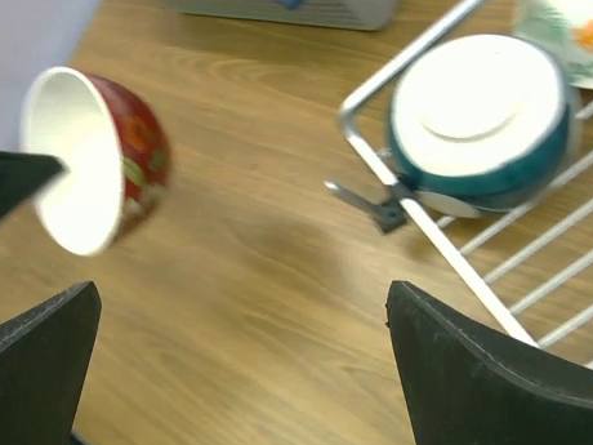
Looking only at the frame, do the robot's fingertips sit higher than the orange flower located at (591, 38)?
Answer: nope
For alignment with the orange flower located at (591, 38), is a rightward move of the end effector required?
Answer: yep
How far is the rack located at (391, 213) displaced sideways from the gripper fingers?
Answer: 9.4 centimeters to the right
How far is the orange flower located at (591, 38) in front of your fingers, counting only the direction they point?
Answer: 19.0 centimeters
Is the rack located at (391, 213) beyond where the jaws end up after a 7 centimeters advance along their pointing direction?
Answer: yep
